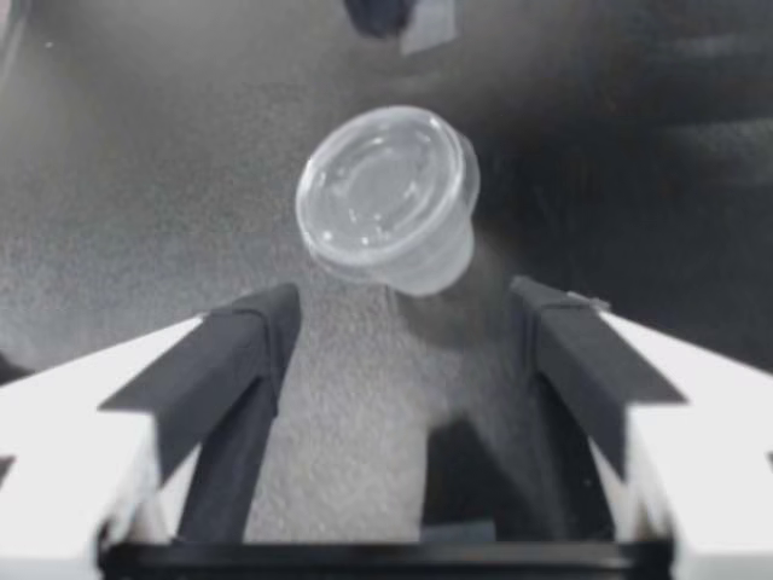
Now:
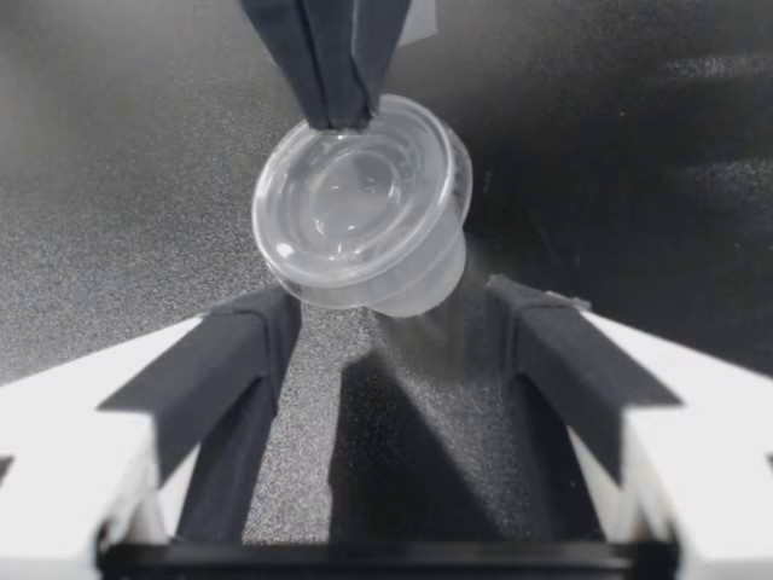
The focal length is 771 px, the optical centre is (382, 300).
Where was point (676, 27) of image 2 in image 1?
[660, 31]
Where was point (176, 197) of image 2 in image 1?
[229, 177]
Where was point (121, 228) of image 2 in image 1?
[180, 204]
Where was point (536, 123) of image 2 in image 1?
[538, 113]
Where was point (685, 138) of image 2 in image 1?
[662, 125]
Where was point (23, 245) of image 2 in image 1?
[94, 220]
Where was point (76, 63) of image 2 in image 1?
[139, 63]
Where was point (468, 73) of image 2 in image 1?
[481, 71]
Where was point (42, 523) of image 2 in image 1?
on the gripper
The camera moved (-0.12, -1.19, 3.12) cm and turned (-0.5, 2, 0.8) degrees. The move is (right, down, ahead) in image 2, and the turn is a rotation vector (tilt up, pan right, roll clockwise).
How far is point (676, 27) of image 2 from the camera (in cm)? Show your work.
Match in image 1: (660, 31)
Lens distortion: small
Corrected for the turn = (660, 31) rotated by (0.5, -2, -0.8) degrees = (627, 23)
Shift in x = 627 − 676 = -49 px
Pixels from centre = 627 − 382 = 245 px
Depth = (focal length × move right − pixels from centre × move ahead) / shift = (771 × (-0.12) − 245 × 3.12) / (-49) = (-92.52 − 764.4) / (-49) = -856.92 / (-49) = 17.5 cm
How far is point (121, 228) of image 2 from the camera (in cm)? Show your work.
Match in image 1: (180, 204)
Lens distortion: small
Corrected for the turn = (180, 204) rotated by (0.5, -2, -0.8) degrees = (149, 199)
Shift in y = 199 − 228 = -29 px
Pixels from centre = 199 − 300 = -101 px
Depth = (focal length × move down − pixels from centre × move ahead) / shift = (771 × (-1.19) − (-101) × 3.12) / (-29) = (-917.49 − (-315.12)) / (-29) = -602.37 / (-29) = 20.8 cm
